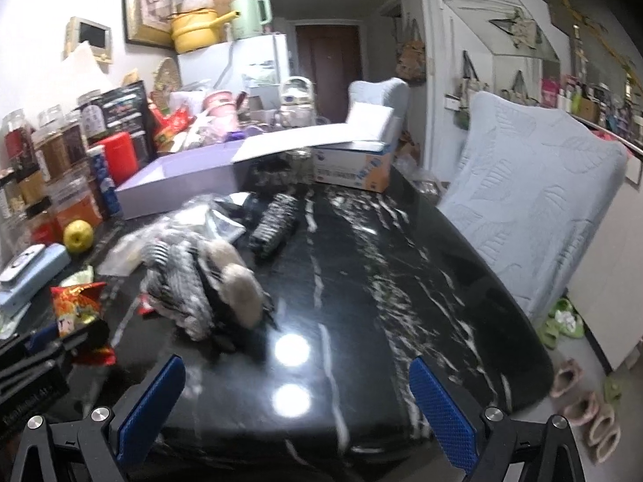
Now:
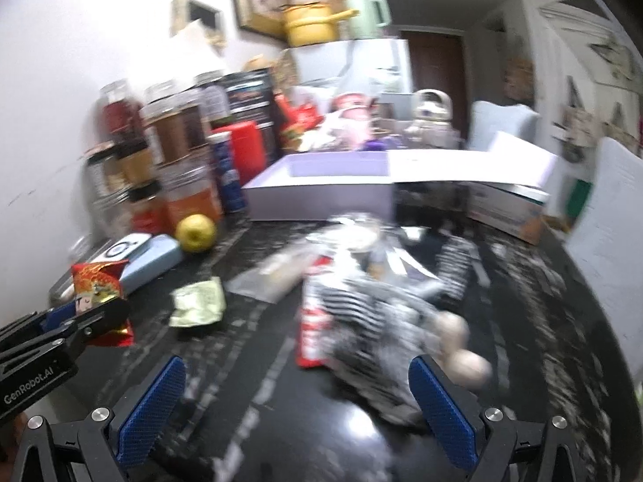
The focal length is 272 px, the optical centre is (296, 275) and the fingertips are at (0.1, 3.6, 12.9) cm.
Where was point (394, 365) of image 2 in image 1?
[179, 286]
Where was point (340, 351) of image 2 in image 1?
[151, 288]
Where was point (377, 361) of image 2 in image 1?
[170, 288]
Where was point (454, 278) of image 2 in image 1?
[270, 226]
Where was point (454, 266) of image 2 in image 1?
[273, 217]
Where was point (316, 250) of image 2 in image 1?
[158, 228]
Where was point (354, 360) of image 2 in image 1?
[159, 292]
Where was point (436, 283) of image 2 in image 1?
[240, 229]
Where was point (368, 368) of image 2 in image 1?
[167, 296]
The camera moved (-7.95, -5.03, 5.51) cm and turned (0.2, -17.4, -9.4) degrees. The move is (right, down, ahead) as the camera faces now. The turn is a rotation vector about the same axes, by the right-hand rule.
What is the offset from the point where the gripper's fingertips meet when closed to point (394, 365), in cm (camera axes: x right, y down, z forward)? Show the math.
Same point in image 1: (179, 286)
Lens distortion: too large to triangulate
Depth: about 13.8 cm
Right of the camera: about 5.4 cm
Down from the camera: about 5.0 cm
Offset = (right, down, depth) - fingertips = (5.4, 5.0, 13.8) - (0.1, 3.6, 12.9) = (5.3, 1.4, 0.9) cm
Between the fingers? no
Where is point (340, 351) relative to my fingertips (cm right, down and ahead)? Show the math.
Same point in image 1: (151, 288)
Lens distortion: too large to triangulate
Depth: about 16.5 cm
Right of the camera: about 2.7 cm
Down from the camera: about 4.8 cm
Offset = (right, down, depth) - fingertips = (2.7, 4.8, 16.5) - (0.1, 3.6, 12.9) = (2.6, 1.2, 3.6) cm
Between the fingers? no
